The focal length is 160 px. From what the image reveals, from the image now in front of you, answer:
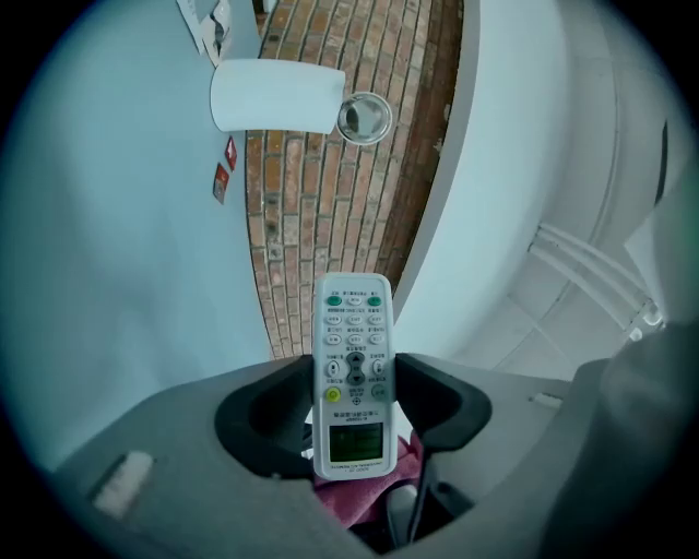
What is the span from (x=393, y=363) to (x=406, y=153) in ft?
2.226

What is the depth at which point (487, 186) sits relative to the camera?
0.545 metres

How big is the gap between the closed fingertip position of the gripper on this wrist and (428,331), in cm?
119.4

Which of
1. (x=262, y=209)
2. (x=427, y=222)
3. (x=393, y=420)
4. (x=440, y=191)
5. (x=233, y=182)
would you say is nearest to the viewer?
(x=393, y=420)

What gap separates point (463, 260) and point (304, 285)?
0.801 m

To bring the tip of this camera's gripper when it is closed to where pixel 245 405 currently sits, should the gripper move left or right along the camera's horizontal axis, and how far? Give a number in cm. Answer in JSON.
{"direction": "left", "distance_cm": 4.1}

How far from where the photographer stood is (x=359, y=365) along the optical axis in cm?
8.2

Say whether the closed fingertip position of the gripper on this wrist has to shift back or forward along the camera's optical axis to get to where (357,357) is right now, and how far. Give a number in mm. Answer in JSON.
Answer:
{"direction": "back", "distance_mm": 26}

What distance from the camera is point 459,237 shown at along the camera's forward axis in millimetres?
655

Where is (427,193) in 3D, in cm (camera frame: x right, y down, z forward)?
(32.2, -34.6, 63.2)

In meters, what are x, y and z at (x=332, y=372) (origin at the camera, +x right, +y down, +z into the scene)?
(-0.010, 0.052, 0.079)

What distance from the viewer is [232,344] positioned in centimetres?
32.0

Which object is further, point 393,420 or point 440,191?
point 440,191

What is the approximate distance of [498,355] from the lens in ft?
5.304

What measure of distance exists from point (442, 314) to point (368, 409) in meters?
1.163

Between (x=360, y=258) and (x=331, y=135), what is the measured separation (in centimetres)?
47.2

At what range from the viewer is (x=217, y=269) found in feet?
0.917

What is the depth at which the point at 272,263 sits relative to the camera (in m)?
0.585

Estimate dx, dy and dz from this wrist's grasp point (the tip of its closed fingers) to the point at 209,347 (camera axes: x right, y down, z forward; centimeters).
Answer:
(-25.3, 7.3, 10.6)

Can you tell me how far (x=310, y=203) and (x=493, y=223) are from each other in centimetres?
89.7

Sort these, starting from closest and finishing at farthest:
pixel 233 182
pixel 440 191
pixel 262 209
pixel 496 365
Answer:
1. pixel 233 182
2. pixel 262 209
3. pixel 440 191
4. pixel 496 365

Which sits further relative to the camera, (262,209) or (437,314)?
(437,314)

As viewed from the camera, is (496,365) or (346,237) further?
(496,365)

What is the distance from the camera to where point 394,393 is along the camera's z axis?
0.079 meters

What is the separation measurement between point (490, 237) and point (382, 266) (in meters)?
0.651

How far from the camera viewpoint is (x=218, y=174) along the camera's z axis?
0.239 metres

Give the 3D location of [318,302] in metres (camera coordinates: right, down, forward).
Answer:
(-0.020, 0.017, 0.093)
